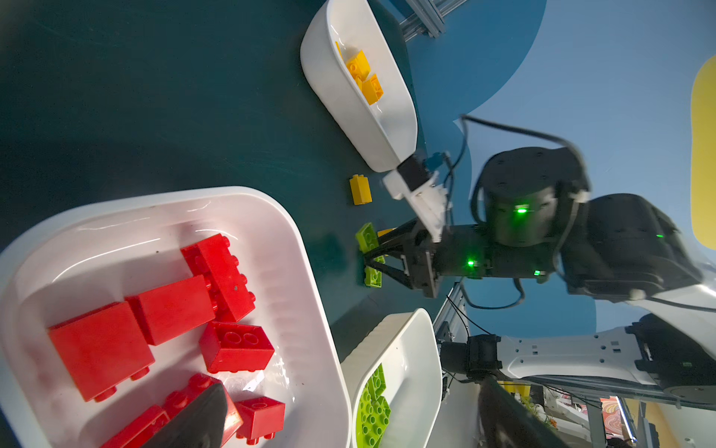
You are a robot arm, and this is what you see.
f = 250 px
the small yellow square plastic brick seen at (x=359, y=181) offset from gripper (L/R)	0.012 meters to the right.
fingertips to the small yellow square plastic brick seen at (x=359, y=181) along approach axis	0.323 meters.
